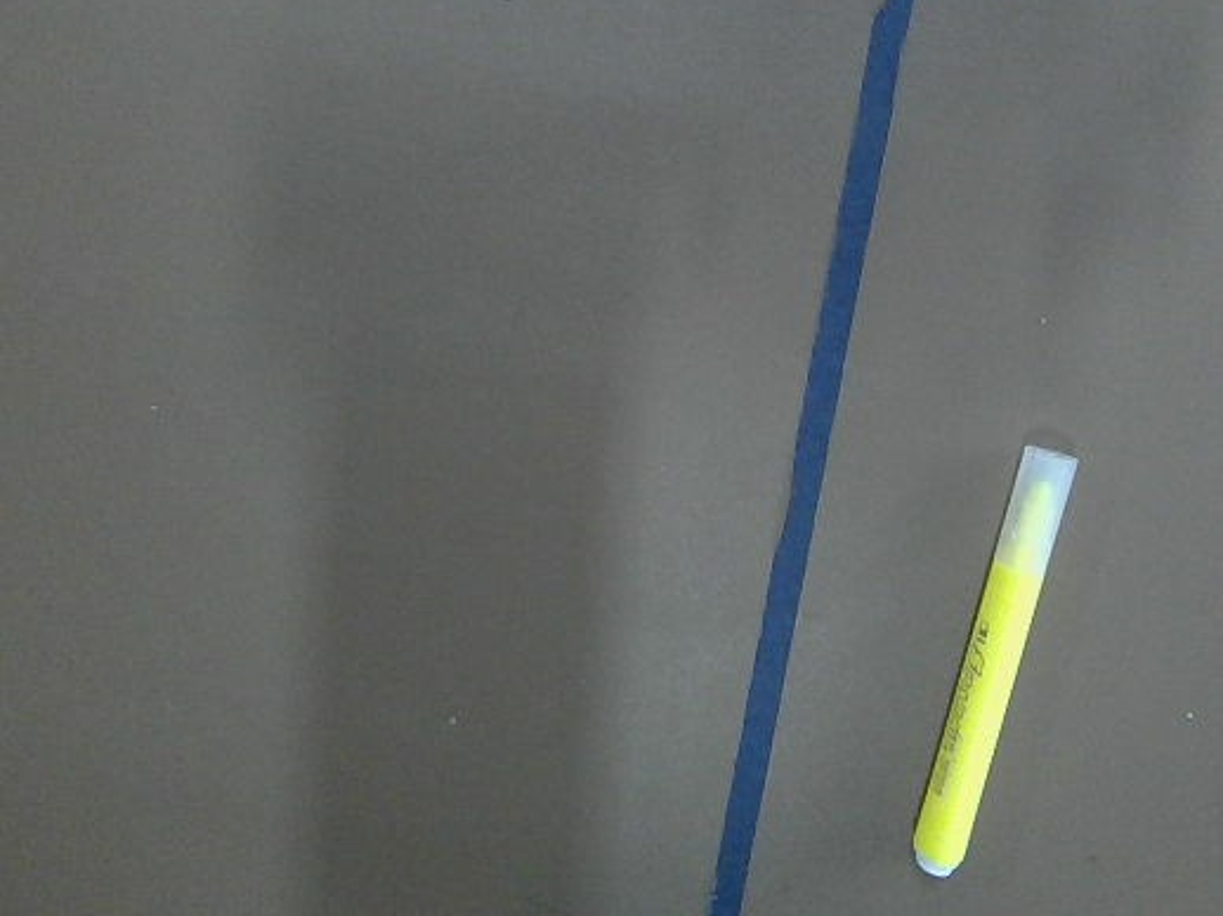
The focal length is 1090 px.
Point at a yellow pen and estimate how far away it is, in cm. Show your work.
Pixel: (1042, 489)
Edges: (930, 872), (1052, 452)
Apparent size = sqrt((1052 - 930)^2 + (872 - 452)^2) = 437 px
Real size: about 13.4 cm
Distance from the camera = focal length * real size / apparent size = 1090 * 13.4 / 437 = 33.4 cm
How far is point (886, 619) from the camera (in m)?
0.330
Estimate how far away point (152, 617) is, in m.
0.335
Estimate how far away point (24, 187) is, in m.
0.321
